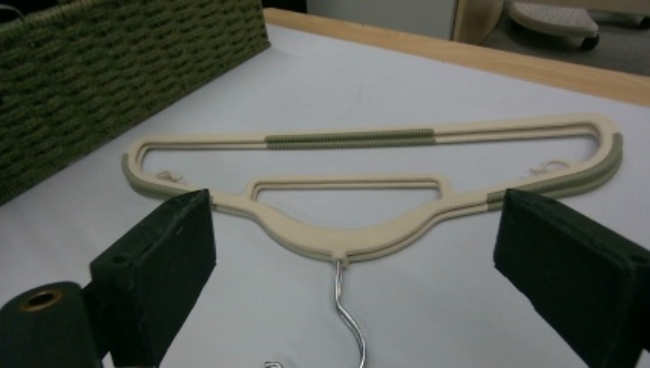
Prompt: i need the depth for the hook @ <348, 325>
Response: 189 millimeters

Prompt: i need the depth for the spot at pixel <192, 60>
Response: 378 millimeters

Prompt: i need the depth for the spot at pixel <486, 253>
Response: 210 millimeters

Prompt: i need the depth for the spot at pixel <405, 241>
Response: 220 millimeters

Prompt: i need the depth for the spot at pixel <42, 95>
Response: 287 millimeters

